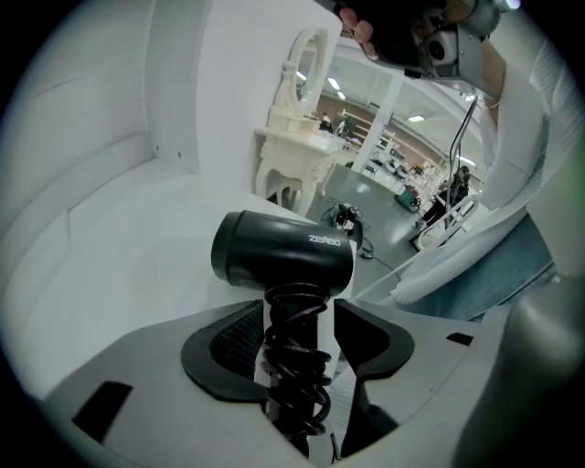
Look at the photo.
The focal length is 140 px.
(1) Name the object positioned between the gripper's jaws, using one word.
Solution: Hairdryer
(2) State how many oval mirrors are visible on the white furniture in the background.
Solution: One mirror
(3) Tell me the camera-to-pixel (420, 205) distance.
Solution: 2.091 meters.
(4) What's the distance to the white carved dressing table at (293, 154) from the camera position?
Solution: 0.700 meters.
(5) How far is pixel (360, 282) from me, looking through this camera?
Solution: 1.064 meters.
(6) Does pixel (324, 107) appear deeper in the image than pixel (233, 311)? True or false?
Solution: True.
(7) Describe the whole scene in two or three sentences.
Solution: A wide, fisheye view shows a black appliance with a coiled cord close to the camera, in front of plain white surfaces. Beyond it is a white vanity with a mirror, and a large, bright room with ceiling lights, equipment and people in the distance. A hand and a dark device with a lens appear at the top of the view.
